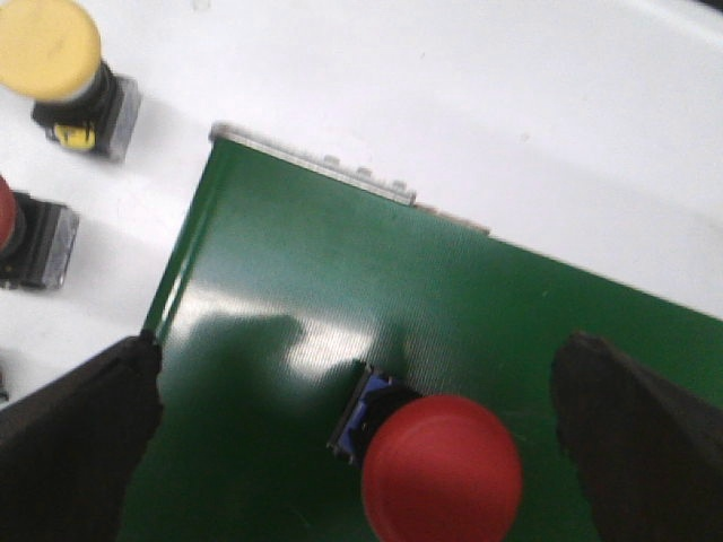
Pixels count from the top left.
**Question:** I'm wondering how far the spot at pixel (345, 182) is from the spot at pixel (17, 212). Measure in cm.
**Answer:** 11.8 cm.

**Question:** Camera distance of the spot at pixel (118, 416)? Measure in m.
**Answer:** 0.086 m.

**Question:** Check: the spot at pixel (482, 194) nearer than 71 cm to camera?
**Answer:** Yes.

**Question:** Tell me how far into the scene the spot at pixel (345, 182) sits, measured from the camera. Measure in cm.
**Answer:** 20.8 cm.

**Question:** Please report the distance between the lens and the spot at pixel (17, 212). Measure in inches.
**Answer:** 7.9 in.

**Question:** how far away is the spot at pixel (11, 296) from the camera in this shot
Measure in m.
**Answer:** 0.247 m.

